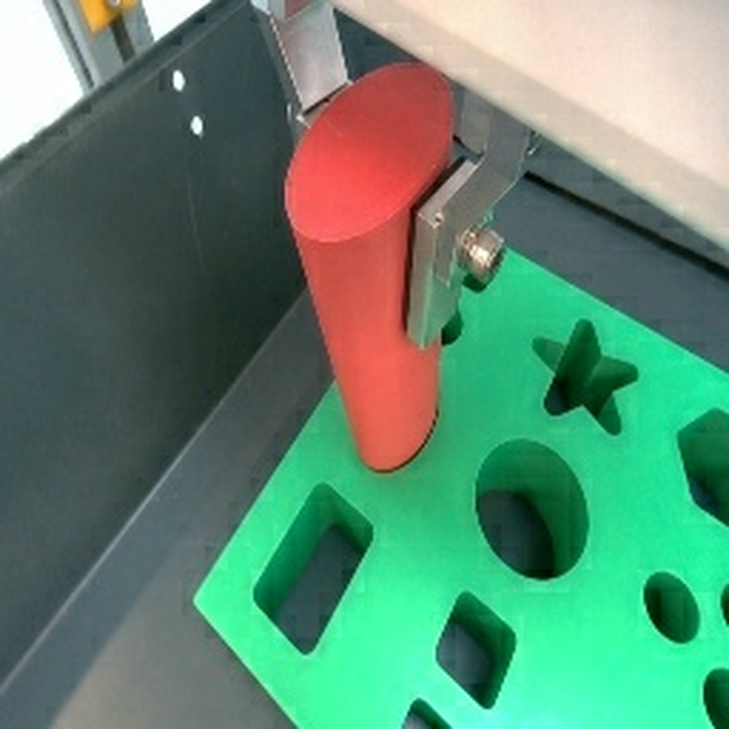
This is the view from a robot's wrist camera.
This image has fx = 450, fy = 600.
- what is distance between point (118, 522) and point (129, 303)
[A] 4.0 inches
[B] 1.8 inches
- [A] 4.0 inches
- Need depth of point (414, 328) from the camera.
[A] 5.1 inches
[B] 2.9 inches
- [A] 5.1 inches
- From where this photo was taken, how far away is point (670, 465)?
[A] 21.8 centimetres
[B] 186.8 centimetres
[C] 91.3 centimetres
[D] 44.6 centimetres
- [A] 21.8 centimetres
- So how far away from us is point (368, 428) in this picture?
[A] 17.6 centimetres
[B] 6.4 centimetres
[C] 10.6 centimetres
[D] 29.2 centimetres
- [A] 17.6 centimetres
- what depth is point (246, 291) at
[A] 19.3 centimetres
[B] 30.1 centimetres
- [B] 30.1 centimetres
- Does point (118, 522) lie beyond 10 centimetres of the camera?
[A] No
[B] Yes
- [B] Yes
